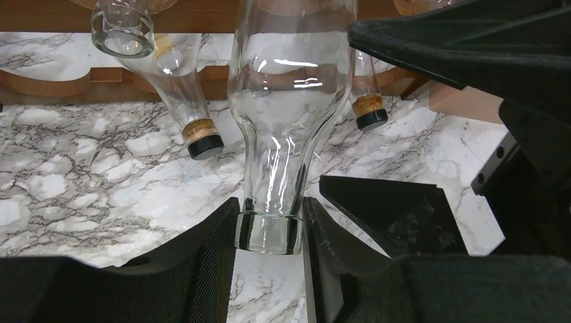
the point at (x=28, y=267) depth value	0.033 m
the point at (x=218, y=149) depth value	0.246 m
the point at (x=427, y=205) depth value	0.172 m
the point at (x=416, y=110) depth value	0.345 m
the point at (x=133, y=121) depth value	0.293 m
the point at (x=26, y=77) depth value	0.260 m
